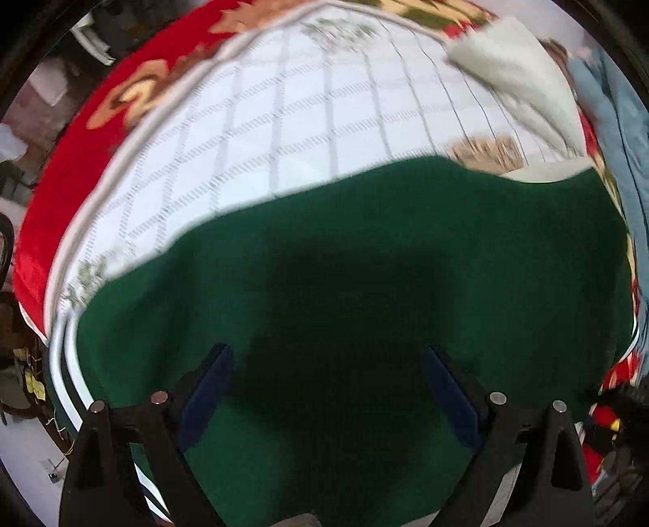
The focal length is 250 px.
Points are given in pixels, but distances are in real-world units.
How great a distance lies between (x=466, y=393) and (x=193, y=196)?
9.44 inches

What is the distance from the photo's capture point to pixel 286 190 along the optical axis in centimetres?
20.1

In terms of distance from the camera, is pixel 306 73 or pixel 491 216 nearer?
pixel 491 216

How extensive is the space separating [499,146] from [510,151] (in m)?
0.02

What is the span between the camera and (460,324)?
0.14 meters

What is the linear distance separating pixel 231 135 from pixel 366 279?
19.7cm

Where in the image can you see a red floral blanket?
(93, 105)

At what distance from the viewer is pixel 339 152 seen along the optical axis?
210 mm

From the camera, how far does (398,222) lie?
0.15 metres

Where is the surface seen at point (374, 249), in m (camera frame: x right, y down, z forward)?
(0.030, -0.016, 0.150)

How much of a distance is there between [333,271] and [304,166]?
0.369ft

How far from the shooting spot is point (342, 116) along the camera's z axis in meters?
0.22

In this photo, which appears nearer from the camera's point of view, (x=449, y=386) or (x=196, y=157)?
(x=449, y=386)

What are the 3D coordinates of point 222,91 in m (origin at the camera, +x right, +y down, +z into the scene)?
(-0.123, -0.220, 0.221)

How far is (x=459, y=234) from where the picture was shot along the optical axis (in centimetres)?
15.0

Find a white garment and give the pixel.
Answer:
(514,68)

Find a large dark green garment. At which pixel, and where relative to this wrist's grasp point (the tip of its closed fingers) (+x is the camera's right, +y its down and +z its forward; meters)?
(365, 260), offset (0.025, -0.044, 0.019)

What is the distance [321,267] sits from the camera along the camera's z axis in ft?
0.50

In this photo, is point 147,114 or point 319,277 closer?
point 319,277

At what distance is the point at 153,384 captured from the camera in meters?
0.13
